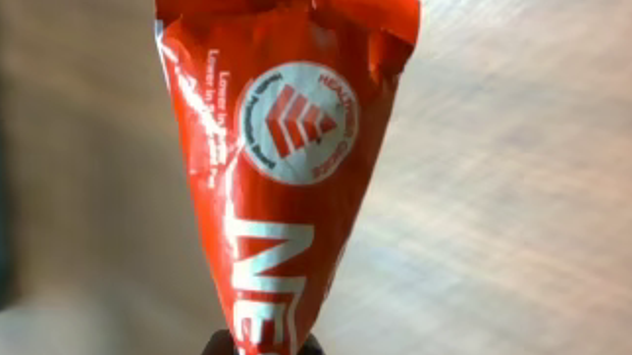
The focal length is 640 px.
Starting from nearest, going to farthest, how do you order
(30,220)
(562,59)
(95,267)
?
(562,59) < (95,267) < (30,220)

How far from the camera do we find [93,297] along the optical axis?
0.35 m

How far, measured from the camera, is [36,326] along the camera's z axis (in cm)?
41.9

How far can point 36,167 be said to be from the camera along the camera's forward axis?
35.8cm

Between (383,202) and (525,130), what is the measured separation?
0.168 ft

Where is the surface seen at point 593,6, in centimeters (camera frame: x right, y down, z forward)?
(6.2, -3.8, 14.4)

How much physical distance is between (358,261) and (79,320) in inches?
8.93

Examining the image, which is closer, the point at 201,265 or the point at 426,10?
the point at 426,10

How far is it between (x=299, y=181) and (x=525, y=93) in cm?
10.3

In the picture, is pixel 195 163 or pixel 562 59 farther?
pixel 562 59

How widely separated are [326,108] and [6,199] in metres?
0.39

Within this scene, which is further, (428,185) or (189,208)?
(189,208)

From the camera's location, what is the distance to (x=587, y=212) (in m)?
0.16

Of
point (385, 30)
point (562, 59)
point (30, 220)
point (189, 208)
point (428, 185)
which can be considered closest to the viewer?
point (385, 30)

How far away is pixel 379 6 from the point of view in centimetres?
7.7

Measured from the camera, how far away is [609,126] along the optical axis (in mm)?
149

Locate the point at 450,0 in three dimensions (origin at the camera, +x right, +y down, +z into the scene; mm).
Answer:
(35, -46, 165)

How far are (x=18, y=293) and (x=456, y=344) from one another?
33.9cm

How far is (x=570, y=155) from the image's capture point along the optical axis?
0.16 meters

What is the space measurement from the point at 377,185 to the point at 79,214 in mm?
202

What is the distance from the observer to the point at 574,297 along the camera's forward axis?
0.17 meters

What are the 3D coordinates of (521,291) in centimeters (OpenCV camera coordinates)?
(5.4, 3.0, 17.6)

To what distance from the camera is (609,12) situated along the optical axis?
14.2 cm
